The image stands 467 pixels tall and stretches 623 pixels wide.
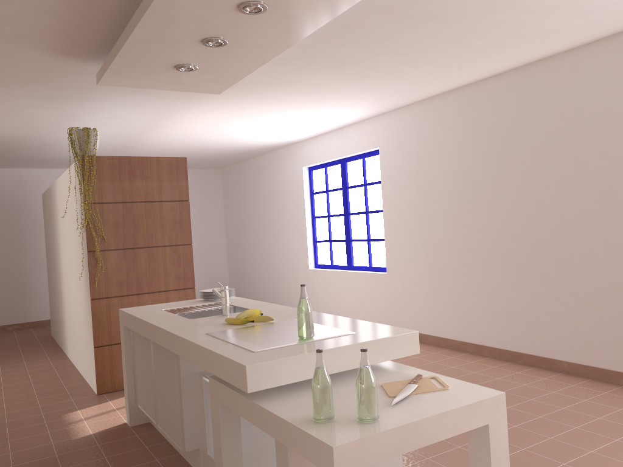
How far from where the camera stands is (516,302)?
4.63 metres

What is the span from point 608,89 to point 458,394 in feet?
9.73

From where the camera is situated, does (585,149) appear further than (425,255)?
No

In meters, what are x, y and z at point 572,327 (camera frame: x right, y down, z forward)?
(2.03, 0.73, 4.20)

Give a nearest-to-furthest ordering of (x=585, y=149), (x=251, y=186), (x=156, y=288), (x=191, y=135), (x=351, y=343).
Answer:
1. (x=351, y=343)
2. (x=585, y=149)
3. (x=156, y=288)
4. (x=191, y=135)
5. (x=251, y=186)

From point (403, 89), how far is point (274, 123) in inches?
67.7

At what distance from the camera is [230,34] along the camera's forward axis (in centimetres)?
295

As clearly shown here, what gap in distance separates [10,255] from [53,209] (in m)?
2.45

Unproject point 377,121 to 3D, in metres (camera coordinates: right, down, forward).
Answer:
(0.75, -1.26, 6.10)

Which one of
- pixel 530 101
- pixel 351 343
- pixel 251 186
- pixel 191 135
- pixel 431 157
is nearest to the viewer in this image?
pixel 351 343

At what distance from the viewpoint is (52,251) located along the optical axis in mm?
6847

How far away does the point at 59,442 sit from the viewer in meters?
3.48

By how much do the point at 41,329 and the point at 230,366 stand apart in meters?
7.28

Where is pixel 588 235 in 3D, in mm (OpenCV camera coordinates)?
(2077, 16, 4045)

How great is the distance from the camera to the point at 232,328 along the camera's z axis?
8.90 ft

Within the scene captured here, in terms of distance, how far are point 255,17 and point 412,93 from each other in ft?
8.89

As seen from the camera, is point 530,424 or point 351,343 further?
point 530,424

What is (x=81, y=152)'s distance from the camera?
4.44m

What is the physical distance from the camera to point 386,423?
1696 mm

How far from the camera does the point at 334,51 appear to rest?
3778mm

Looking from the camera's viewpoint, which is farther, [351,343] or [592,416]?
[592,416]

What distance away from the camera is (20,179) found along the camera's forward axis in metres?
8.41

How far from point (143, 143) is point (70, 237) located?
202 centimetres
